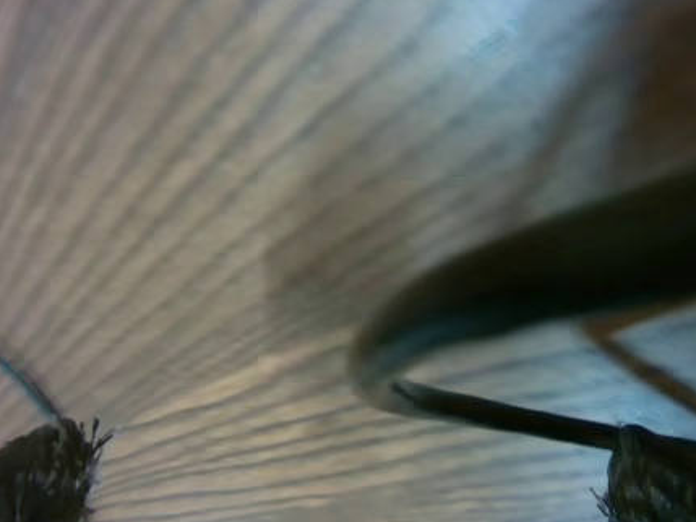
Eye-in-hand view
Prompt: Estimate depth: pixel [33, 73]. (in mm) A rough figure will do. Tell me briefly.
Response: Around 150mm.

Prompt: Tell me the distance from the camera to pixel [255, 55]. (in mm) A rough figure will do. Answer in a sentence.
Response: It's 118mm away.

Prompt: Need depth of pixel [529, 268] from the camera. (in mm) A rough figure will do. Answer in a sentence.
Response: The camera is 112mm from pixel [529, 268].

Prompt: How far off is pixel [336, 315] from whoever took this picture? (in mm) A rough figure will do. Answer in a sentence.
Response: It's 140mm away.

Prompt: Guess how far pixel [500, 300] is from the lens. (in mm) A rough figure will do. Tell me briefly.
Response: Close to 118mm.

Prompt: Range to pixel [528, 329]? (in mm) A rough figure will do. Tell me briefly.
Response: About 118mm.

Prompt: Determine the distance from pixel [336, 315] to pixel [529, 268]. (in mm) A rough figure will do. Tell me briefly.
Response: Around 52mm, point to point.

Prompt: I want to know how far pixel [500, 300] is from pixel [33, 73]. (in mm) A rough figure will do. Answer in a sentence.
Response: It's about 142mm.

